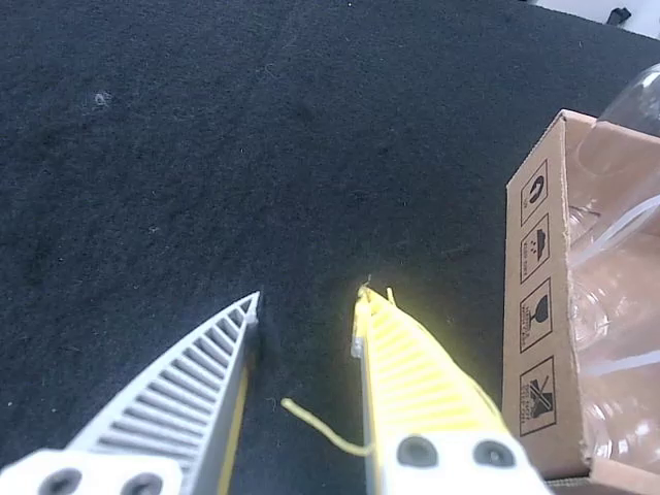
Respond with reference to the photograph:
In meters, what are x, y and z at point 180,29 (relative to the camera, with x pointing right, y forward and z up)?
(-0.089, 0.283, 0.133)

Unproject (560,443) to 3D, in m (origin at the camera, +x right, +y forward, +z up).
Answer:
(0.062, 0.125, -0.052)

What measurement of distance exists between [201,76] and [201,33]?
4.4 cm

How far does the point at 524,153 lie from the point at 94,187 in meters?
0.21

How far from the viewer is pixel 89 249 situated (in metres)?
0.19

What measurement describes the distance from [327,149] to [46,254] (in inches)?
5.11

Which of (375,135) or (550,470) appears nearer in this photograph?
(550,470)

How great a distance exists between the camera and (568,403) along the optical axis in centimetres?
12.7

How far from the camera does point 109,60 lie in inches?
10.23

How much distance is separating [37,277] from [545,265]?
185 mm

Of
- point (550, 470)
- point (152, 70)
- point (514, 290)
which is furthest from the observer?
point (152, 70)

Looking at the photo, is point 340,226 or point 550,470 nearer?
point 550,470

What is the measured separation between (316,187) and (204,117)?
73 mm

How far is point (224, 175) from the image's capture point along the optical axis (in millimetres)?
215

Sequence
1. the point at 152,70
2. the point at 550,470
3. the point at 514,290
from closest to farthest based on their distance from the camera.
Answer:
the point at 550,470
the point at 514,290
the point at 152,70

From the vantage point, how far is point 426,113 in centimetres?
25.1

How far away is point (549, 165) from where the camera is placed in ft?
0.59

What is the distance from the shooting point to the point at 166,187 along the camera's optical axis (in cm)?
20.8

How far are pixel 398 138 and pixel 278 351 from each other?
5.05 inches

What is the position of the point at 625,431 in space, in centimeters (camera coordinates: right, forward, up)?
(10.2, 15.9, -6.3)

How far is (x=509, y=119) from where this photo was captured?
253 mm

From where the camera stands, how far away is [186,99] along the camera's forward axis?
245mm

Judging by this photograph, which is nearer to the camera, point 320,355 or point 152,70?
point 320,355
